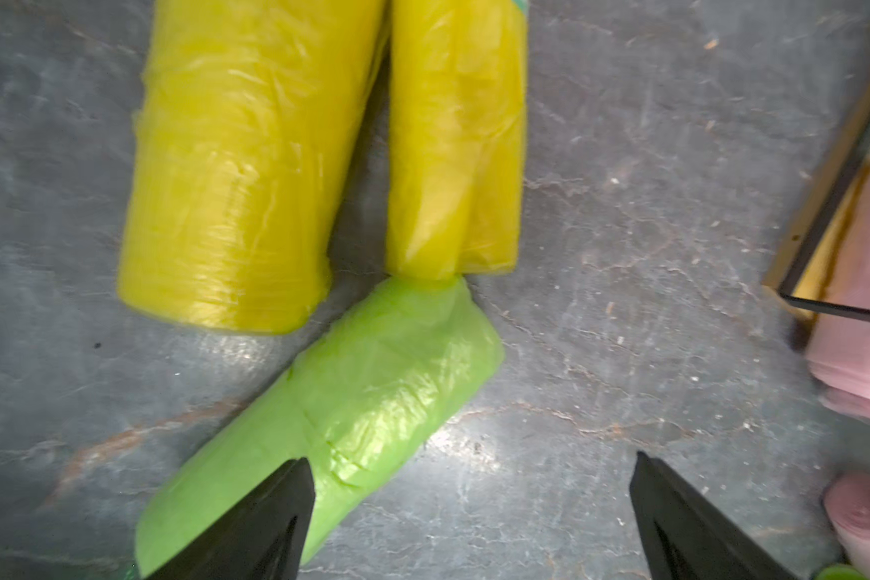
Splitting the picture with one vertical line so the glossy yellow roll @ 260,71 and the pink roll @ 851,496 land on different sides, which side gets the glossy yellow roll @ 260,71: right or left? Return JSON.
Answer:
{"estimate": "left"}
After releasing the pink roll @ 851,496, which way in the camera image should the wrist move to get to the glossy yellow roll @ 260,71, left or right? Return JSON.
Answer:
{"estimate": "left"}
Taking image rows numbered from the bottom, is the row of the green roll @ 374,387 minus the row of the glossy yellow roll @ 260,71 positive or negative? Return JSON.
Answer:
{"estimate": "negative"}
